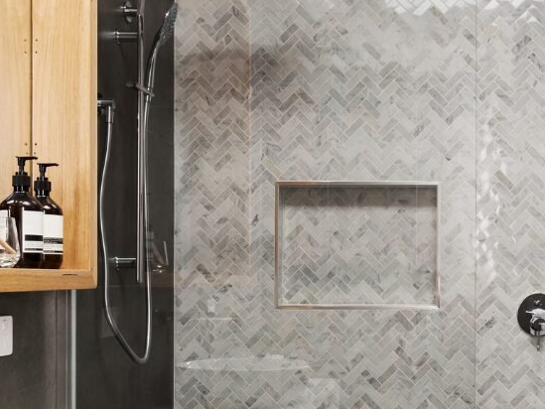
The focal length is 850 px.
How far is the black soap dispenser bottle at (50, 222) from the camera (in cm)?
173.9
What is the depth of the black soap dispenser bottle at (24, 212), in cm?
167.1
